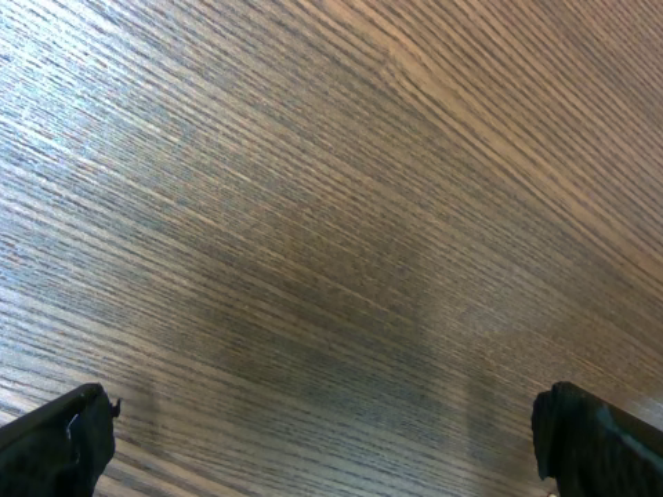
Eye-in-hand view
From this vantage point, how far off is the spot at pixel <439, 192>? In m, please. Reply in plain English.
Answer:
That's 0.137 meters.
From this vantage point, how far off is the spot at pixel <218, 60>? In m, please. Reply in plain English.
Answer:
That's 0.115 meters.
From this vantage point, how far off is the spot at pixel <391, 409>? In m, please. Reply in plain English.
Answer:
That's 0.140 meters.
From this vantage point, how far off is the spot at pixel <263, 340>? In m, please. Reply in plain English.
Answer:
That's 0.126 meters.
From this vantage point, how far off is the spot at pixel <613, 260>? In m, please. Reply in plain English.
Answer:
That's 0.160 meters.
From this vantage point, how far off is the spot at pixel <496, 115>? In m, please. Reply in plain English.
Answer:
That's 0.140 meters.
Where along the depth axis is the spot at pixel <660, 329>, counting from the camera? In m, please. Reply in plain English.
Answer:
Its depth is about 0.171 meters.
